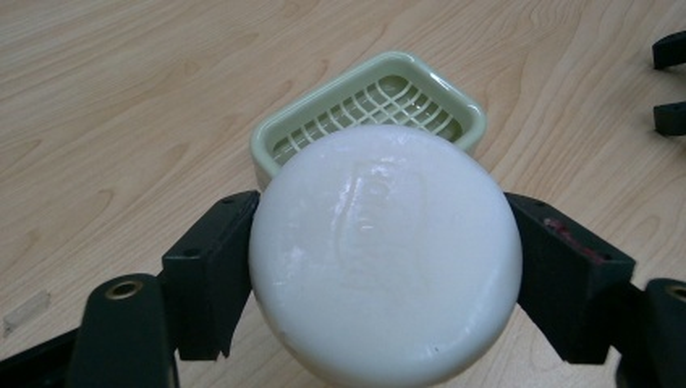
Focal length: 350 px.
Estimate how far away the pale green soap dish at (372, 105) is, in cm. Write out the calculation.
True size ≈ 12.6 cm
Opposite edges: (250, 134), (467, 95)
Size in the image = √((467 − 250)² + (134 − 95)²) = 220 px
Depth = focal length × true size / size in the image = 350 × 12.6 / 220 = 20.0 cm
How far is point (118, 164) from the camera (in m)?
0.213
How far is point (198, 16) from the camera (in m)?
0.280
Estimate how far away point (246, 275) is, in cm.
8.3
